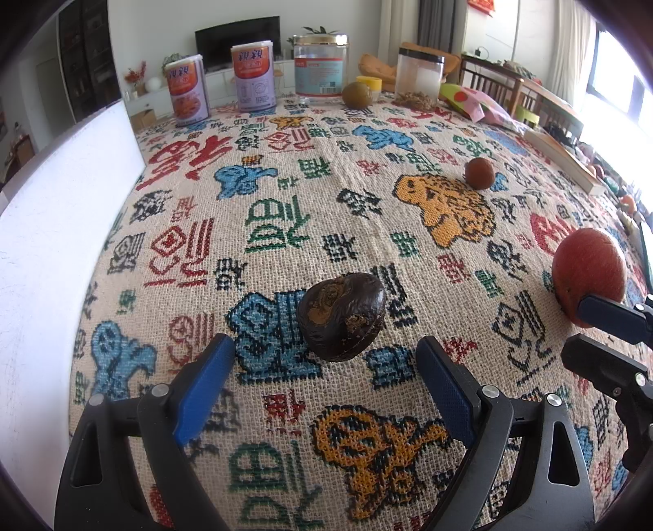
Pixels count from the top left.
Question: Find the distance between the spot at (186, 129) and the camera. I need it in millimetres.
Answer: 311 millimetres

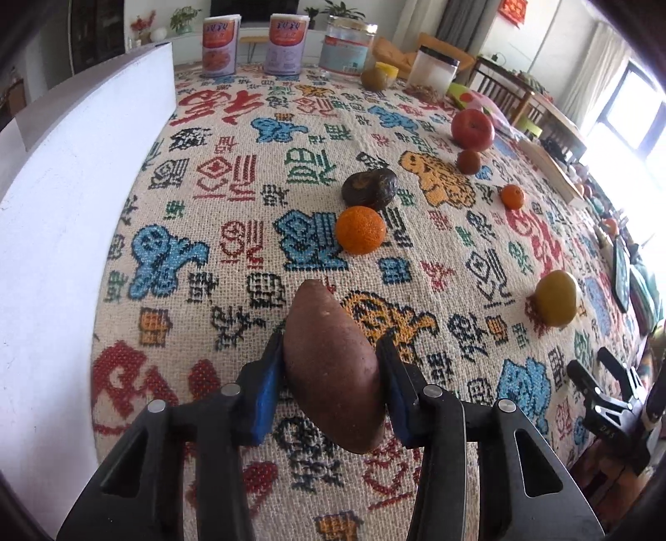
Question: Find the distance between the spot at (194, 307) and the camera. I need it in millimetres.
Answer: 130 millimetres

